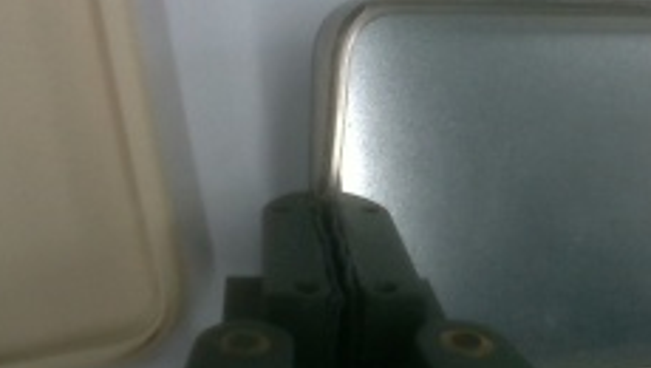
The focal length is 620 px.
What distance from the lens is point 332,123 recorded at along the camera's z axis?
9.6 cm

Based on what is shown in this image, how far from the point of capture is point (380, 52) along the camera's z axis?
0.314 ft

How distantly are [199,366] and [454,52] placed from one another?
63 millimetres

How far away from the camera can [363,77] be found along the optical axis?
0.314 ft

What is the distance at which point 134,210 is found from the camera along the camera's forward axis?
0.114m

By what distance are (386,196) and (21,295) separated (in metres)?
0.069

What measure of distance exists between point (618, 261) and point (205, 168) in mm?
81

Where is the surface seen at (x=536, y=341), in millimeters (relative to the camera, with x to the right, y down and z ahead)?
(40, 30, 121)

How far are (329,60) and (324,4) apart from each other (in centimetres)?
1.9

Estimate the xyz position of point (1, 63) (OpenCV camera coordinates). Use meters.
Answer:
(-0.056, -0.021, 0.102)

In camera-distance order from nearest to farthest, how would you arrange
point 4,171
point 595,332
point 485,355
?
point 485,355
point 4,171
point 595,332

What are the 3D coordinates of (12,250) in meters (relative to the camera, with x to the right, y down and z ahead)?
(-0.057, 0.012, 0.107)

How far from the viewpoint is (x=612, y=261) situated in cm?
12.2

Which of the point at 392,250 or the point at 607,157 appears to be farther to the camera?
the point at 607,157

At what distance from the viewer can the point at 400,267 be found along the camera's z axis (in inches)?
3.17

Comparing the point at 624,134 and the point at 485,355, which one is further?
the point at 624,134

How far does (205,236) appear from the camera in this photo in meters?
0.118

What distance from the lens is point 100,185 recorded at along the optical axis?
0.362 ft

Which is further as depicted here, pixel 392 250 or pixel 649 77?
pixel 649 77

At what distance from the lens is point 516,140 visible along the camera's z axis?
10.6 centimetres

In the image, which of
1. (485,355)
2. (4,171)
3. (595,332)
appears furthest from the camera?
(595,332)

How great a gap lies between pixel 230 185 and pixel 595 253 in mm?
70
